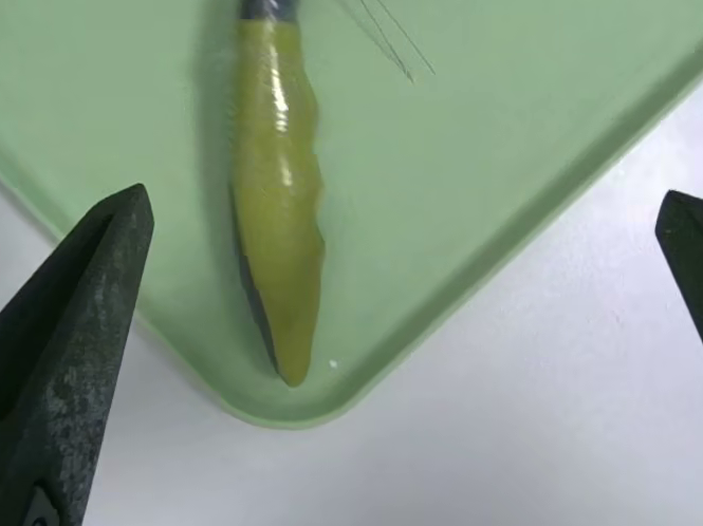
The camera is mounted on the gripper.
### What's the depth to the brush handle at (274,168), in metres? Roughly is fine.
0.21

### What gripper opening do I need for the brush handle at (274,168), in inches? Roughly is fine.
1

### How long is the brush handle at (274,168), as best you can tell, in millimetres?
112

